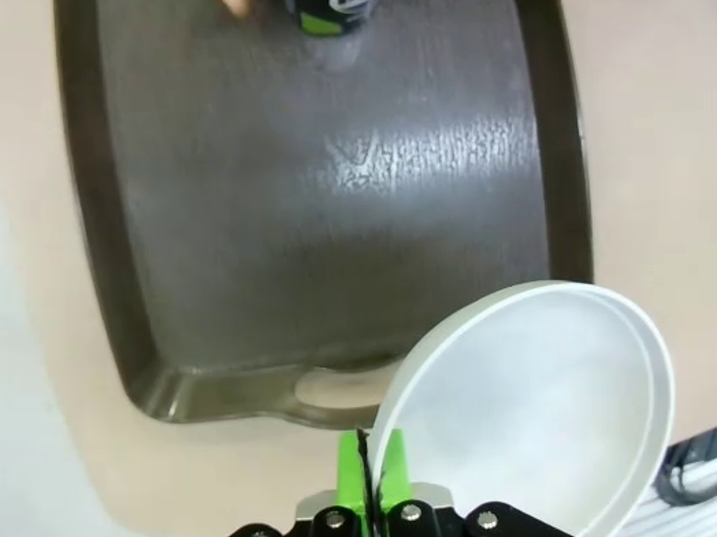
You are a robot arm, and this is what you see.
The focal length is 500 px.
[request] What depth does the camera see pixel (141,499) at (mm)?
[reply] 295
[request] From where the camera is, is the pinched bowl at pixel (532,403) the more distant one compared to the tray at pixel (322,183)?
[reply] no
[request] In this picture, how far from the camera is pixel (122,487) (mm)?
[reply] 289
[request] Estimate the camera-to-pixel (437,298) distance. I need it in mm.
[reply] 298
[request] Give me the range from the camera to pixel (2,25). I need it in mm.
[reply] 211
